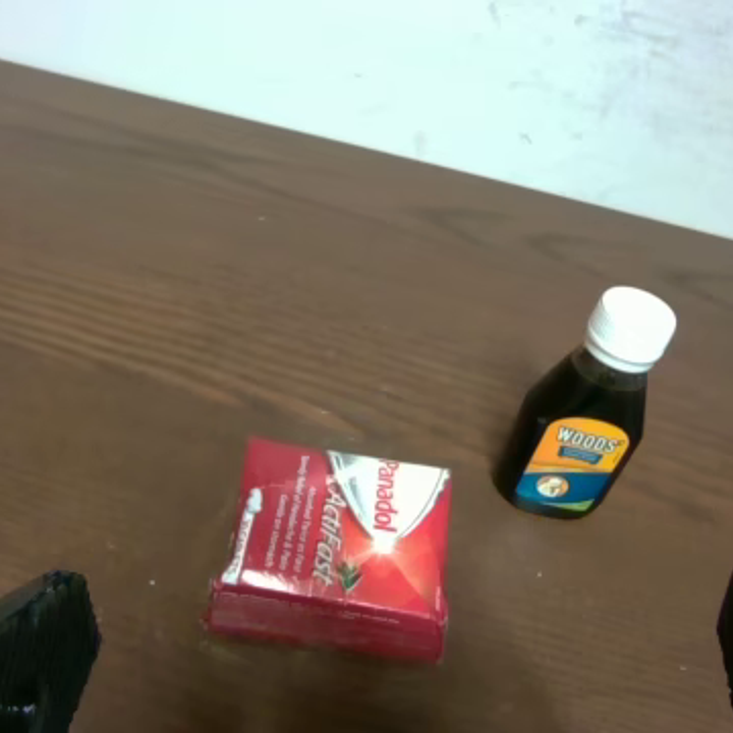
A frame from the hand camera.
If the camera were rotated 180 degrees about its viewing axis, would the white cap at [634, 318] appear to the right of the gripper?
No.
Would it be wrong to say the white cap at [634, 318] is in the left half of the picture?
Yes.
